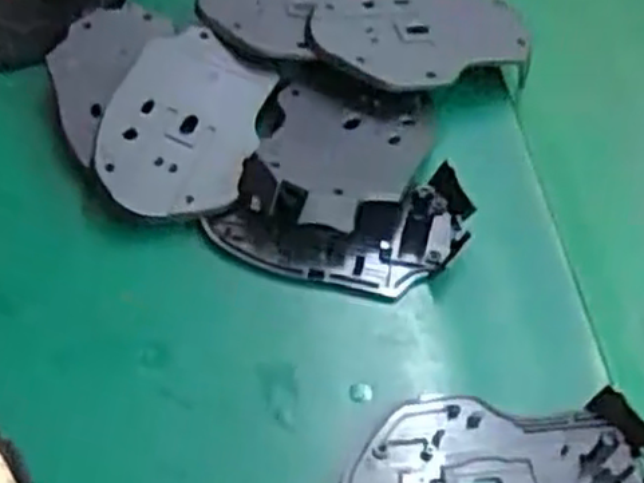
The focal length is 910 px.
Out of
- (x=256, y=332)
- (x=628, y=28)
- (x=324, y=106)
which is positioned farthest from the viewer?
(x=628, y=28)

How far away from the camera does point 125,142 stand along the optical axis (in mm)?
415

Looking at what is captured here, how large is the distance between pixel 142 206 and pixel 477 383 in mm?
163

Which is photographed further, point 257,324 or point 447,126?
point 447,126

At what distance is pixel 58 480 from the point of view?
1.060 ft

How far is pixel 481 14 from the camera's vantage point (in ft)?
1.557

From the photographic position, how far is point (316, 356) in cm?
37.0

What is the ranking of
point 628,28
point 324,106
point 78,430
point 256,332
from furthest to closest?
point 628,28 → point 324,106 → point 256,332 → point 78,430

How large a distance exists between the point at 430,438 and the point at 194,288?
0.119 m

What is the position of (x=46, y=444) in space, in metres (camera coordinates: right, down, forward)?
(-0.106, 0.078, 0.335)

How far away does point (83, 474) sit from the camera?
0.328m

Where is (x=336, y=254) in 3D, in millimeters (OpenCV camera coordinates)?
(6, 6, 399)

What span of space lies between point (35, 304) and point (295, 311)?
11.1 centimetres

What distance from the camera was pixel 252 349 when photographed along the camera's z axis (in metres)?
0.372

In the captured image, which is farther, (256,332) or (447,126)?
(447,126)

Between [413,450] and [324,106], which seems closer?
[413,450]

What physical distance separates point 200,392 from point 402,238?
4.47 inches

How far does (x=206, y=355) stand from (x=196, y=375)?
1.1 centimetres

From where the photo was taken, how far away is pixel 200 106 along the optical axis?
0.432m

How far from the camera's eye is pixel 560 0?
100.5 cm

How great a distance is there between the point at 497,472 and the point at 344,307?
0.094m

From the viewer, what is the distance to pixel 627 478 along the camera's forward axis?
0.343 m

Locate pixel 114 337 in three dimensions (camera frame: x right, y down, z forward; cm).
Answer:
(-8.6, 4.0, 36.9)
